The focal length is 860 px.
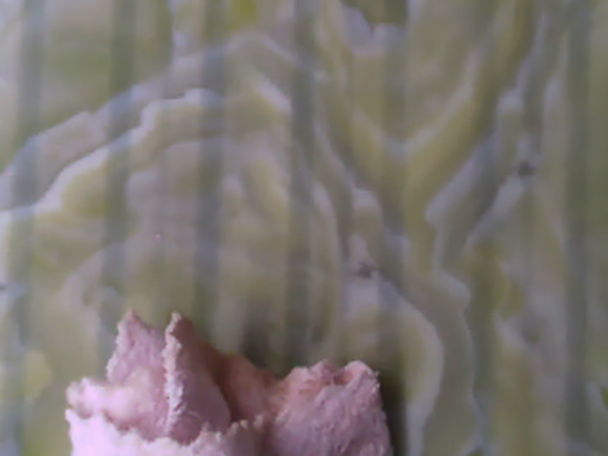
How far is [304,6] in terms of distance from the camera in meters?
0.353

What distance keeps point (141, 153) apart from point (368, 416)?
0.143 meters

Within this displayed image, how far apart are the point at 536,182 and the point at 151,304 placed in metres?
0.163

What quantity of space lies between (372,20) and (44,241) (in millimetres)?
159

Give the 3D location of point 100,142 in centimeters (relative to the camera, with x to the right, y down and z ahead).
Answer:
(-8.1, -3.4, 35.7)

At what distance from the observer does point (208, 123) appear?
35.4cm

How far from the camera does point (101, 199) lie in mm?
356

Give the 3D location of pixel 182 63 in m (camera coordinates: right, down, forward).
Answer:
(-0.049, -0.066, 0.356)

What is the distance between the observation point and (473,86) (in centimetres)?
34.6

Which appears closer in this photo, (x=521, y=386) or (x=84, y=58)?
(x=521, y=386)

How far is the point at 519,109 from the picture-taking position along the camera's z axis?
0.344 m

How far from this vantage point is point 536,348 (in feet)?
1.107

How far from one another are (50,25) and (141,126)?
0.180 feet

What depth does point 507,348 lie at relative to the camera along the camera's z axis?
0.338 metres

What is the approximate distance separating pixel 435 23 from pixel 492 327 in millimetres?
125

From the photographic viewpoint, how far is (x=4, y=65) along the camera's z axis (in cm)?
36.2

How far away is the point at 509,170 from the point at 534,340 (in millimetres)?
69

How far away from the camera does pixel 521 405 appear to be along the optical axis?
336 millimetres

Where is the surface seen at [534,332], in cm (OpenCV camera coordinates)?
(9.2, 4.2, 33.8)

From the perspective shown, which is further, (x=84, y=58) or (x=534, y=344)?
(x=84, y=58)
